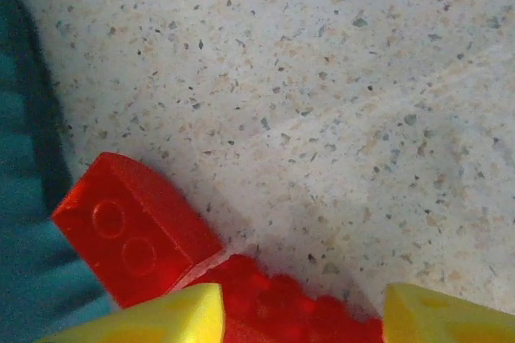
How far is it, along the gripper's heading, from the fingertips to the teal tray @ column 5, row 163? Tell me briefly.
The teal tray @ column 5, row 163: 1.6 inches.
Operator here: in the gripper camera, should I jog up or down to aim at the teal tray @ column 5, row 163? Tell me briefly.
Up, toward the teal tray @ column 5, row 163.
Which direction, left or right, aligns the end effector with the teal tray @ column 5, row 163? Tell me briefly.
Easy: left.
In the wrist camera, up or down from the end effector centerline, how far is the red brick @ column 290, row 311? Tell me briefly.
Looks like 0.8 inches down.
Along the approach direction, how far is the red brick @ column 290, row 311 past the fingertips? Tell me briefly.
Still 0.7 inches.
